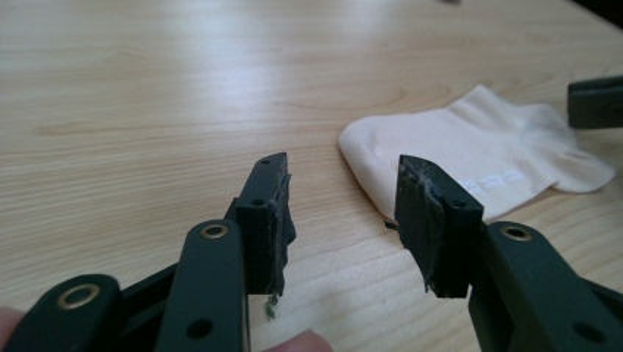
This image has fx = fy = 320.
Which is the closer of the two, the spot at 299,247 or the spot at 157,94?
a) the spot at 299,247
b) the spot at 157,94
a

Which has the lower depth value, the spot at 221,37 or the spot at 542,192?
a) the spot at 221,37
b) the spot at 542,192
b

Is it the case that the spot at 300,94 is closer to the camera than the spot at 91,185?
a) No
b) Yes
a

